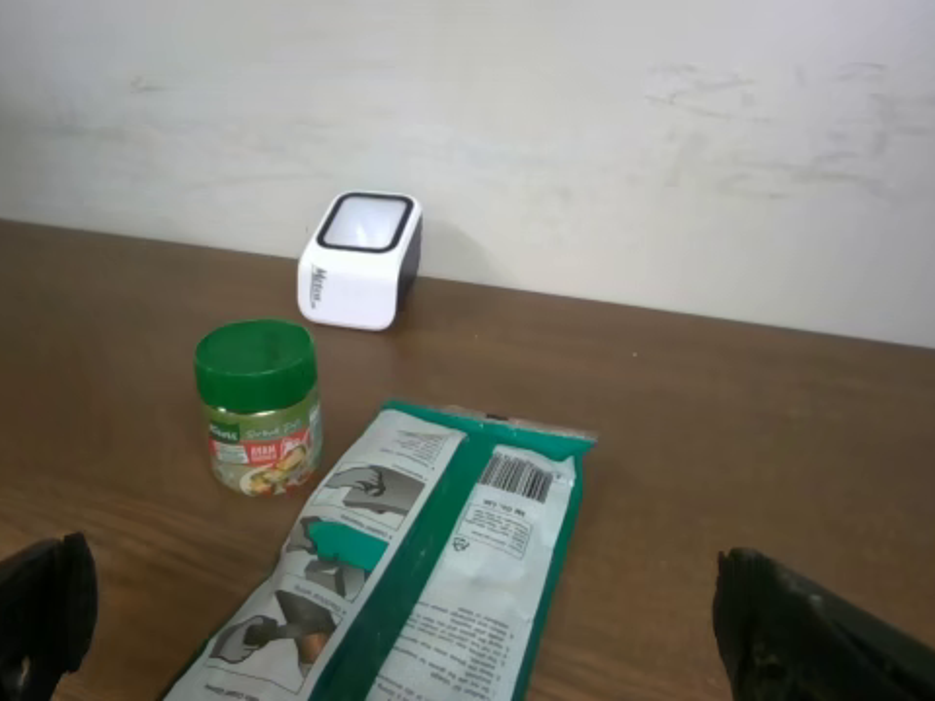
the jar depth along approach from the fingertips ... 23.4 cm.
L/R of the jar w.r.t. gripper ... Left.
